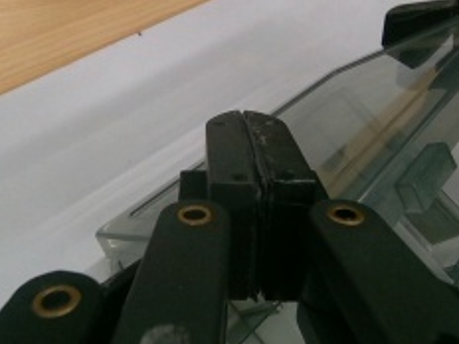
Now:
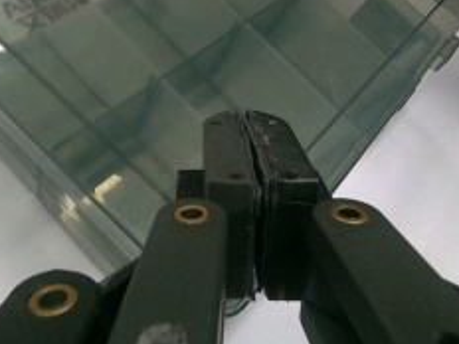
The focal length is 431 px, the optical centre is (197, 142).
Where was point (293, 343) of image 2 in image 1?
out of view
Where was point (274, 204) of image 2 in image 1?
on the gripper
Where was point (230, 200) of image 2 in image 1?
on the gripper
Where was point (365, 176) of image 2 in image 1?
hidden
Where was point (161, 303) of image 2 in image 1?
on the gripper
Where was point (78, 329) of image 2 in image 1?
on the gripper
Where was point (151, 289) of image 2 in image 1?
on the gripper
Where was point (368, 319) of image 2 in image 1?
on the gripper
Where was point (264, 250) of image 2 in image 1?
on the gripper
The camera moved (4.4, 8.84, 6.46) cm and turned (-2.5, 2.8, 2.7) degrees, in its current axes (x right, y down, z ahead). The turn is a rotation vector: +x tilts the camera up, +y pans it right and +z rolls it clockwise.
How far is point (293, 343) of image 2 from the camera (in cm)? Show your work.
In image 1: out of view, so can't triangulate
Estimated depth ≈ 16.3 cm
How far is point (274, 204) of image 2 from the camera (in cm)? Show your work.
In image 1: it moves with the camera, so can't triangulate
Estimated depth ≈ 8.0 cm
